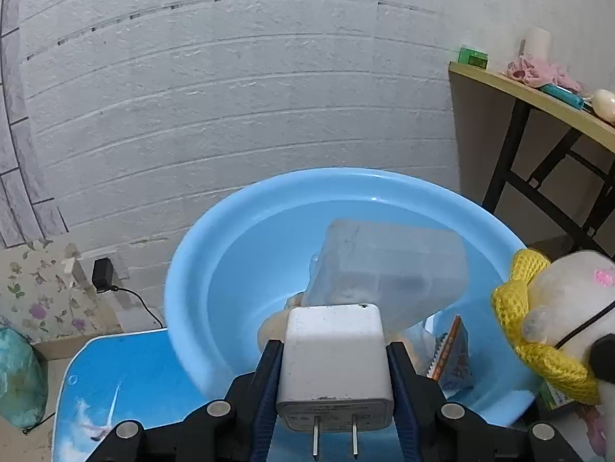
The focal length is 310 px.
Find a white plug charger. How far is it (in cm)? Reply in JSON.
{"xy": [334, 366], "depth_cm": 10.2}
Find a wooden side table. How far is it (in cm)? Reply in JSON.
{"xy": [582, 125], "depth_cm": 33.0}
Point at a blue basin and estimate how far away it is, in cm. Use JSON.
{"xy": [209, 253], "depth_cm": 21.0}
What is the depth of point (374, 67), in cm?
53.8
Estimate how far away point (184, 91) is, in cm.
45.3
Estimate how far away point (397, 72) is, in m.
0.556
